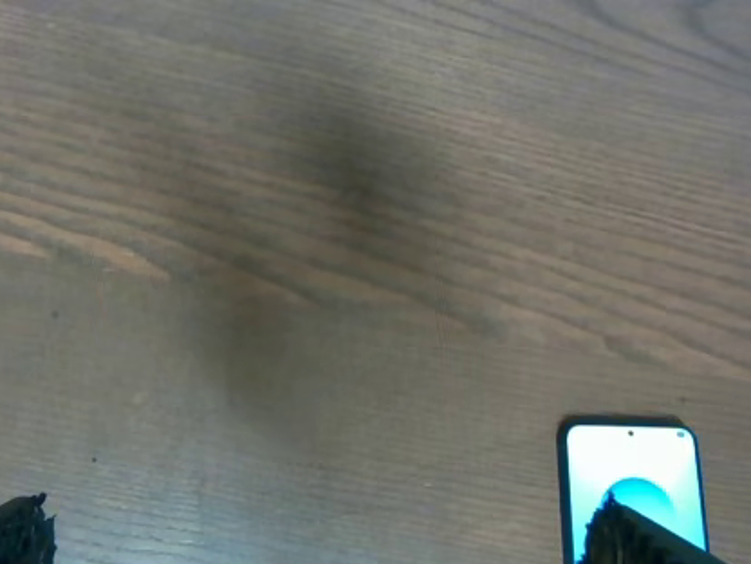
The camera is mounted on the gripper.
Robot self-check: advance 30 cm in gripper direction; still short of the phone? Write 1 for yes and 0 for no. 0
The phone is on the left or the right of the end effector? right
